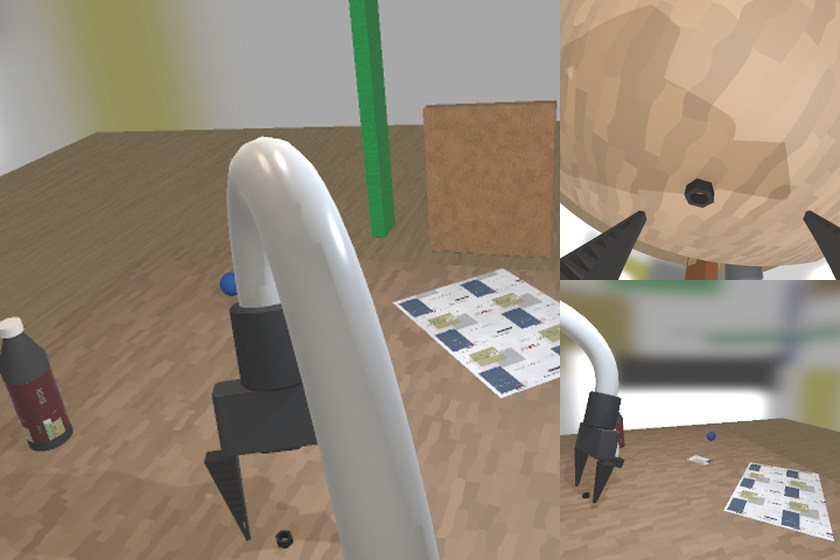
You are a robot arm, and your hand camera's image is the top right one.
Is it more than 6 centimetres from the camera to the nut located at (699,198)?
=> yes
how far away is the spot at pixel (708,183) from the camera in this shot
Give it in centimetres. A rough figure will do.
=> Roughly 8 centimetres.
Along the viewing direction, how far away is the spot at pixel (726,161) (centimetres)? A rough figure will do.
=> About 8 centimetres.
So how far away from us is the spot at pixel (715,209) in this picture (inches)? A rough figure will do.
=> Depth: 4 inches.
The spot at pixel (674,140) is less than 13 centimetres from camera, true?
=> yes
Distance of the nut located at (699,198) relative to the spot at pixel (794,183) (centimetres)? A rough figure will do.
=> roughly 6 centimetres
